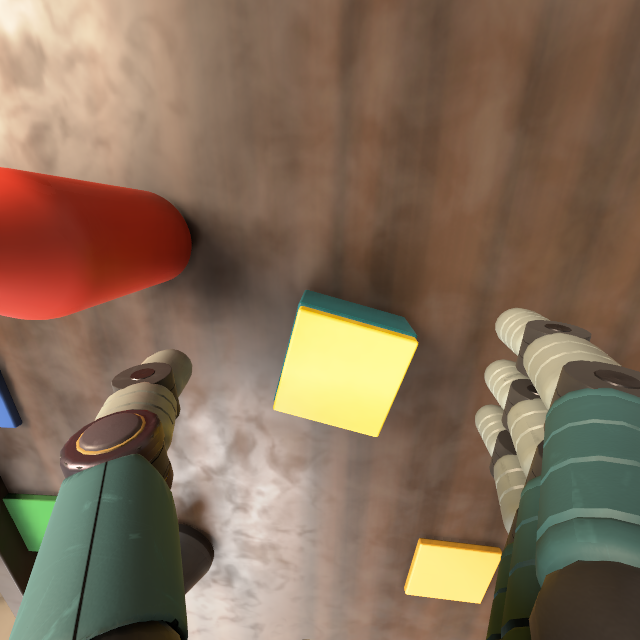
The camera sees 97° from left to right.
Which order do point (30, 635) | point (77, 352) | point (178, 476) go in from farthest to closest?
point (178, 476) > point (77, 352) > point (30, 635)

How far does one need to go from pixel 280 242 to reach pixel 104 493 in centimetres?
17.5

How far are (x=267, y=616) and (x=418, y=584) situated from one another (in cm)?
21.4

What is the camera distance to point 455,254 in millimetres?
210

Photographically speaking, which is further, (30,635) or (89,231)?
(89,231)

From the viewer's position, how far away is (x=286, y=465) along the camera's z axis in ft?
0.946

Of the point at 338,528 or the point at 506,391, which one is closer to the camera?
the point at 506,391

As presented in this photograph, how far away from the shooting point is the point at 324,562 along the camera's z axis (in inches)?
13.19

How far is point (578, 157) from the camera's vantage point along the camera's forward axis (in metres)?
0.186

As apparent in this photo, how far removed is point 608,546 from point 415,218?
0.636ft

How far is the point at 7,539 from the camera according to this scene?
32.4 cm

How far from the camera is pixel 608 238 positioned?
0.659ft

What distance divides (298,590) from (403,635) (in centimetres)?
16.1

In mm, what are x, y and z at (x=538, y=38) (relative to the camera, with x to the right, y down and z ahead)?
(131, -168, 167)

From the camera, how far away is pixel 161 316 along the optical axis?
0.241 m

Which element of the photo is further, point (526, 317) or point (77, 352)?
point (77, 352)

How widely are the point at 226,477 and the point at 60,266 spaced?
263 mm

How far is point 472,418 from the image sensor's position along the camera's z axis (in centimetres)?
25.7

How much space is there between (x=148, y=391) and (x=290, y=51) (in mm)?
221

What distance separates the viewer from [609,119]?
0.584 feet

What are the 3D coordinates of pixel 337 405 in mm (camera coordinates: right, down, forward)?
(13, 62, 202)

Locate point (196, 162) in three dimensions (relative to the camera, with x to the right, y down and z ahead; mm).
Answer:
(-88, -113, 200)

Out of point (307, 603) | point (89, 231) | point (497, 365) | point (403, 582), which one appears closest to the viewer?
point (89, 231)
